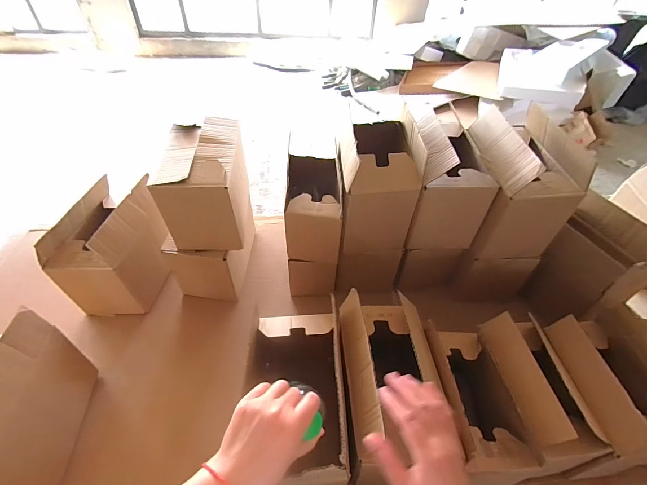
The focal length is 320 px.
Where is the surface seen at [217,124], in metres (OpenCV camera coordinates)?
(-0.216, -0.240, 0.641)

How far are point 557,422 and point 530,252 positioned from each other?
32.4 centimetres

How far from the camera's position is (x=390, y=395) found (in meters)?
0.342

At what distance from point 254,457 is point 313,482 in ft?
0.803

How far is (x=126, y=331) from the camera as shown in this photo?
726 millimetres

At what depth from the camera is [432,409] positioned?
332 mm

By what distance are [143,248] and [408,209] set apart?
1.828 ft

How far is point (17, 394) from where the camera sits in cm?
42.2

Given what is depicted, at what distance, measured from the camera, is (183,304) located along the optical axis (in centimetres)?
72.9

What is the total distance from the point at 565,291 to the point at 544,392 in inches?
13.80

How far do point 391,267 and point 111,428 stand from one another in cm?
60.5

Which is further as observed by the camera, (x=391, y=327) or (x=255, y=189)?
(x=255, y=189)

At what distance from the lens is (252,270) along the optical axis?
801mm

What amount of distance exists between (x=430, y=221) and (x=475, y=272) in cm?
24.7

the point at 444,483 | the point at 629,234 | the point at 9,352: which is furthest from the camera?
the point at 629,234

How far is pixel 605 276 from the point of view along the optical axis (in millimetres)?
593

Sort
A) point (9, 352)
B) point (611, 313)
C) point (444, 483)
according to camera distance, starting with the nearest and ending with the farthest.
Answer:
point (444, 483) → point (9, 352) → point (611, 313)

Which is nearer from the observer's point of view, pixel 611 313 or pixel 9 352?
pixel 9 352

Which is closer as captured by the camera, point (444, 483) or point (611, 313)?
point (444, 483)

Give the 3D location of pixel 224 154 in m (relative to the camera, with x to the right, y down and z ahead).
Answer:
(-0.182, -0.162, 0.582)

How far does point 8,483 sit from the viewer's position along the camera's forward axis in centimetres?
40.3

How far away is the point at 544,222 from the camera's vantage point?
591 millimetres

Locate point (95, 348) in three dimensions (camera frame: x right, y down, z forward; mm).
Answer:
(-483, 223, 669)
